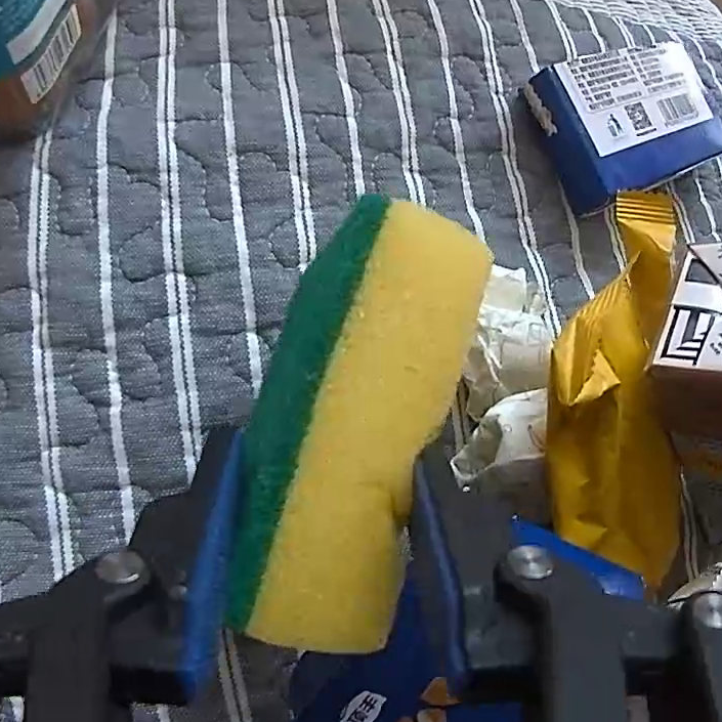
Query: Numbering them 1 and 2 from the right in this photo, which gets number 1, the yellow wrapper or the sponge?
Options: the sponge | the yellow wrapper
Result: the yellow wrapper
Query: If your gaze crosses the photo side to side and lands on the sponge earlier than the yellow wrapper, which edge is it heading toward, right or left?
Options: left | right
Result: right
